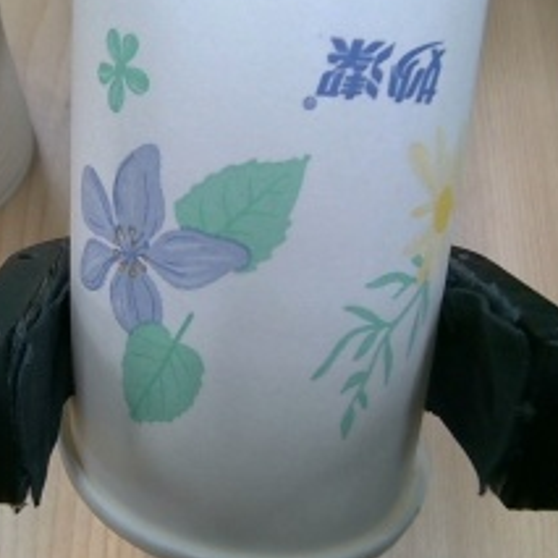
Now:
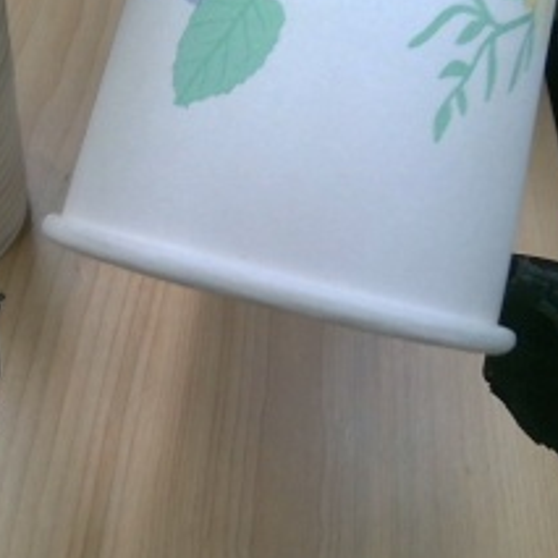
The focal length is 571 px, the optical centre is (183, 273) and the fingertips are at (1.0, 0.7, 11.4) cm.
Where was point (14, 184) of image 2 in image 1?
[12, 127]
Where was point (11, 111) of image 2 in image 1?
[1, 46]
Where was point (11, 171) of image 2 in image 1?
[7, 116]
